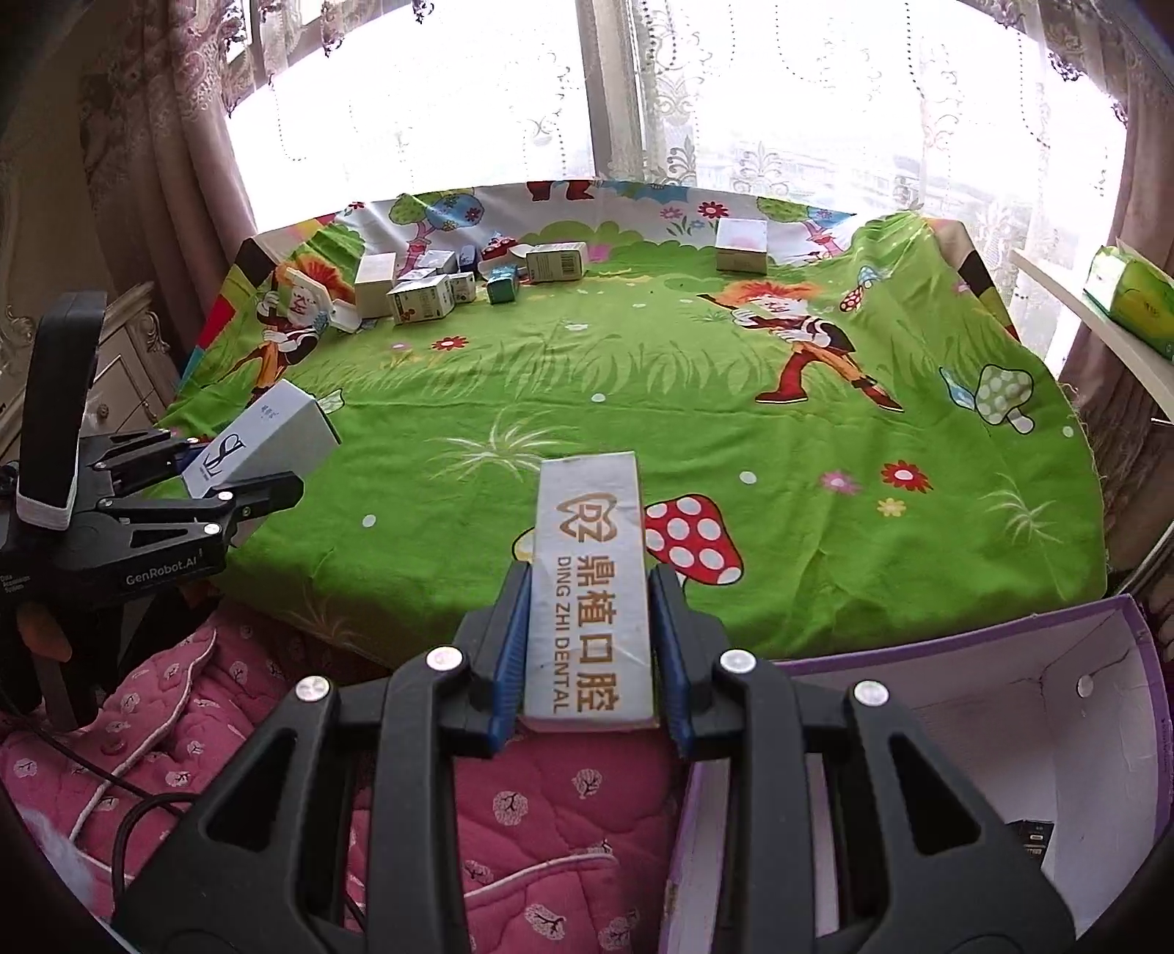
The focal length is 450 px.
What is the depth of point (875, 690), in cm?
6.1
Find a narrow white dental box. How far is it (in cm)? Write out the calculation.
Location: (591, 586)
Edges: (531, 598), (646, 589)
Span in the image = √((646 - 531)² + (598 - 589)²) = 115 px
Actual span ≈ 2.8 cm
Distance from the camera = focal length × actual span / span in the image = 450 × 2.8 / 115 = 11.0 cm
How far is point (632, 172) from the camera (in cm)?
60.1
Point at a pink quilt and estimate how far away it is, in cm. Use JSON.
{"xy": [527, 821], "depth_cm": 16.0}
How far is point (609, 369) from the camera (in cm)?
34.9
